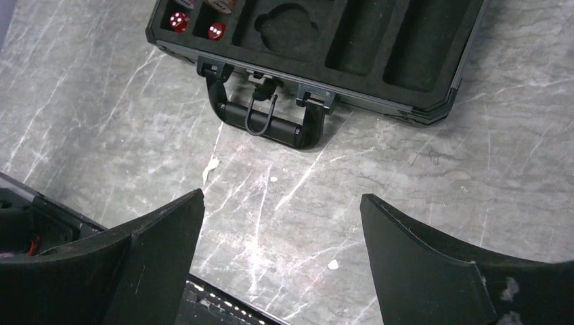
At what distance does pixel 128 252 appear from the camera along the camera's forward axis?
82 millimetres

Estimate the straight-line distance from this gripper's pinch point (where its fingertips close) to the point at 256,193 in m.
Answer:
0.18

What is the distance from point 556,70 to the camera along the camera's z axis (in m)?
0.24

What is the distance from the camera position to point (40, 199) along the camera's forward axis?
0.44 meters

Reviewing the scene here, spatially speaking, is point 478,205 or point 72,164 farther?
point 72,164

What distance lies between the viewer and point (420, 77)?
24.7cm

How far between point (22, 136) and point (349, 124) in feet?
1.75

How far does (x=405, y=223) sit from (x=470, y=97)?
8.58 inches

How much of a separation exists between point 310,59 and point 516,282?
0.821 ft

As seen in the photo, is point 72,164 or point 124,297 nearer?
point 124,297

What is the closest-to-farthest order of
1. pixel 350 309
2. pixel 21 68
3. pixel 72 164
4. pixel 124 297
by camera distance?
pixel 124 297 < pixel 350 309 < pixel 72 164 < pixel 21 68

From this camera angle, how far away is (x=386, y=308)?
10.9 cm

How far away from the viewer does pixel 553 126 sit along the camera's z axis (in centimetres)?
23.9

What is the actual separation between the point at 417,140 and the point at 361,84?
0.264 ft

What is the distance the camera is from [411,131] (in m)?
0.28

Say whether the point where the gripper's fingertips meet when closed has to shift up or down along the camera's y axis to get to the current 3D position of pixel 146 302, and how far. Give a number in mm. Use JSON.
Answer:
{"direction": "down", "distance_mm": 26}

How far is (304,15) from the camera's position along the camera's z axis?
0.28 metres

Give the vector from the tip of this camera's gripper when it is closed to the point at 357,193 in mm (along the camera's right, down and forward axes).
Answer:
(70, 13, 137)

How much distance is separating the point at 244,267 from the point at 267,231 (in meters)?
0.05

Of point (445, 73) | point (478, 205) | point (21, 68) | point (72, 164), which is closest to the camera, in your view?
point (445, 73)

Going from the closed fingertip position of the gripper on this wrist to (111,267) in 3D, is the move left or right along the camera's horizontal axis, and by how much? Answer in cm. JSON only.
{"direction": "left", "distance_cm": 4.0}

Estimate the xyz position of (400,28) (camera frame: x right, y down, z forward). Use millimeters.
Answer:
(89, -109, 239)

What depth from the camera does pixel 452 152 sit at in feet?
0.86

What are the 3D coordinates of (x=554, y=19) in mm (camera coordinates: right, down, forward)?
(223, -121, 248)

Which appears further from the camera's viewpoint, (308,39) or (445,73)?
(308,39)

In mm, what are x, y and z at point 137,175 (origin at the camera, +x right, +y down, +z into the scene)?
(-204, 18, 385)

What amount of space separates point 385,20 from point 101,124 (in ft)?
1.30
